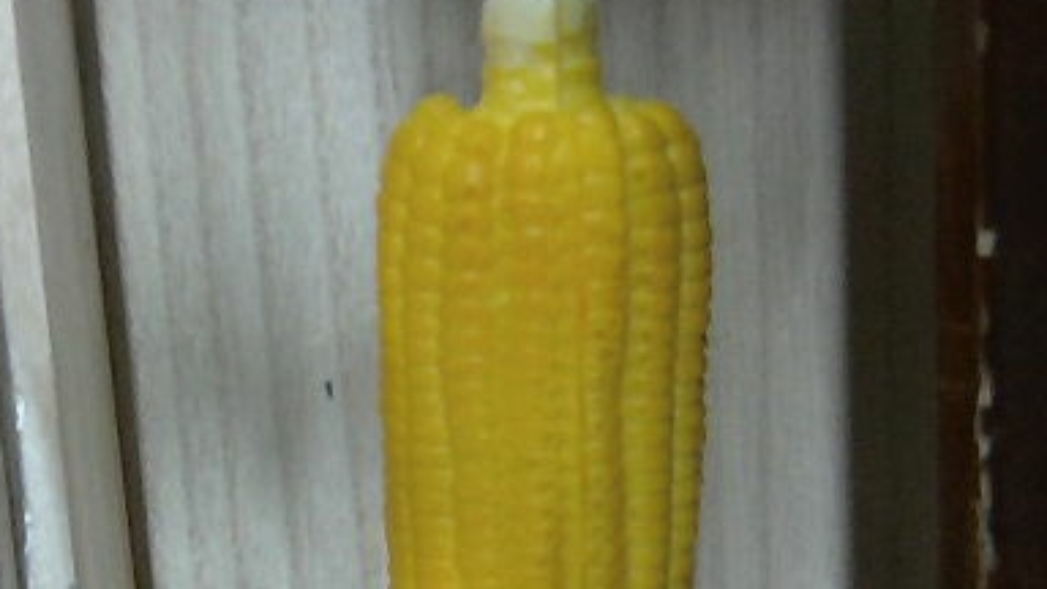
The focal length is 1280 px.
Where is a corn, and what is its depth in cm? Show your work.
Position in the image: (543, 222)
Edges: (388, 484), (699, 484)
Apparent size = 699 - 388 = 311 px
Physical size ≈ 5.0 cm
Depth = focal length × physical size / apparent size = 1280 × 5.0 / 311 = 20.6 cm
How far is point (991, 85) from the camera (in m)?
0.188
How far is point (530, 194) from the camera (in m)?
0.189
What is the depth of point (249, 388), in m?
0.249
